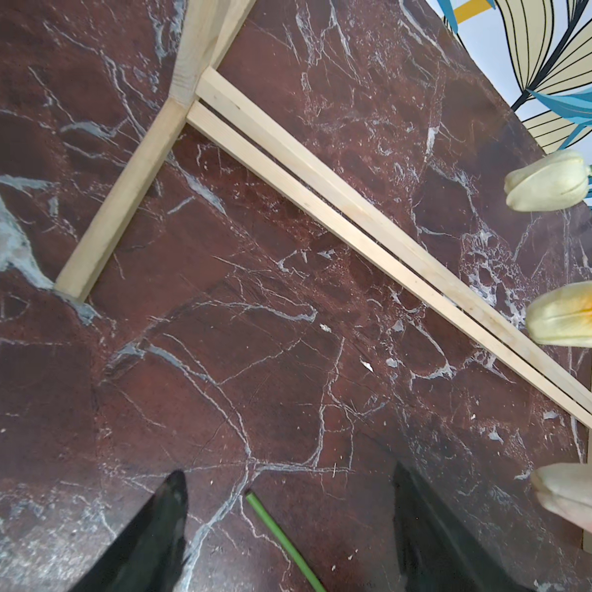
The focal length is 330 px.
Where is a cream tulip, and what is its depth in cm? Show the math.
Location: (561, 183)
Edge pixels: (536, 161), (558, 209)
Apparent size = √((558 - 536)² + (209 - 161)²) = 53 px
Actual size ≈ 3.2 cm
Distance from the camera = focal length × actual size / apparent size = 330 × 3.2 / 53 = 19.9 cm
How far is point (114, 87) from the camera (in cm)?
21.1
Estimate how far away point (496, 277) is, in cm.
38.6
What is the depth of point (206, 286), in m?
0.222
